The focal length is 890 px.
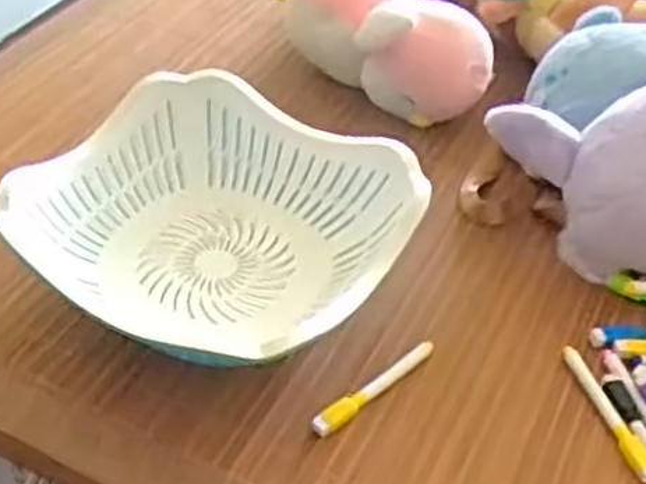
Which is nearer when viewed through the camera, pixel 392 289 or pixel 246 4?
pixel 392 289

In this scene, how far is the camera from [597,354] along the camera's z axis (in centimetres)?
66.6

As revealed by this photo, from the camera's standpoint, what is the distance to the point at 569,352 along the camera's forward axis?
2.181 feet

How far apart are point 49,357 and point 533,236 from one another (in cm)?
41.0

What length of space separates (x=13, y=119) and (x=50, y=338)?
0.948ft

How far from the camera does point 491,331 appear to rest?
67.9 centimetres

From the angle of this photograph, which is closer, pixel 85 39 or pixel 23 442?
pixel 23 442

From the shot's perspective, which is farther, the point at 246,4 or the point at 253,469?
the point at 246,4

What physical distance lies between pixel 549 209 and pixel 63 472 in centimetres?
46.5

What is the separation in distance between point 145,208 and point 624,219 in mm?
368

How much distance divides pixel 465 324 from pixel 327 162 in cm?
17.0

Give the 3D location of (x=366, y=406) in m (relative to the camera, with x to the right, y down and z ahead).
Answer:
(0.030, 0.113, 0.613)

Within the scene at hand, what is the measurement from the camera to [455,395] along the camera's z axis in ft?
2.064

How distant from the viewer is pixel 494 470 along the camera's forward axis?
1.926 ft

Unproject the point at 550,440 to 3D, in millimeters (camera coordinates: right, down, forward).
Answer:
(153, 134, 609)

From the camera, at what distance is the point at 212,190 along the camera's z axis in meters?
0.747

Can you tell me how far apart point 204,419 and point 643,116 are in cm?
39.0

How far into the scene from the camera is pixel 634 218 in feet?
2.246

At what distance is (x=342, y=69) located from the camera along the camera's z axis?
0.877 meters

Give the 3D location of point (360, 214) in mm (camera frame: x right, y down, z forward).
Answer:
(29, -22, 710)

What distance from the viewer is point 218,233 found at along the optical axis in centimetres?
71.6

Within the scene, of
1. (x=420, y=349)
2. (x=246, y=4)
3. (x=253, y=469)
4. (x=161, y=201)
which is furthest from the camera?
(x=246, y=4)

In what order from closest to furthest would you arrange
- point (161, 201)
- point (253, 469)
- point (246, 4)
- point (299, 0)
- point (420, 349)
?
point (253, 469) < point (420, 349) < point (161, 201) < point (299, 0) < point (246, 4)
